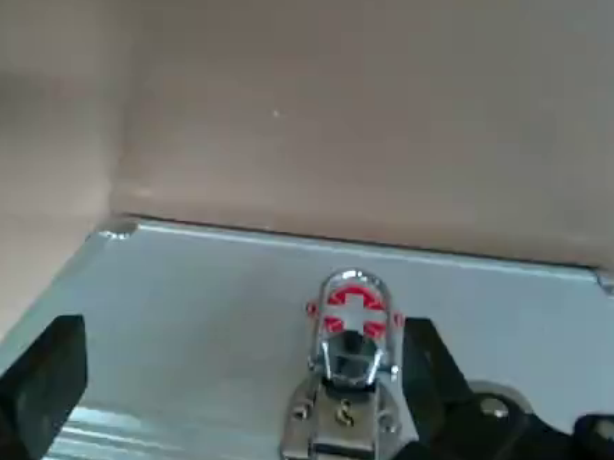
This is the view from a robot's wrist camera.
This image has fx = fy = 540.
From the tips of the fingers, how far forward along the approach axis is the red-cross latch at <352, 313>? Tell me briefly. Approx. 47 millimetres.
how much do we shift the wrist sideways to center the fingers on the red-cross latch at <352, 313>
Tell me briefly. Estimate: 36 millimetres to the right.
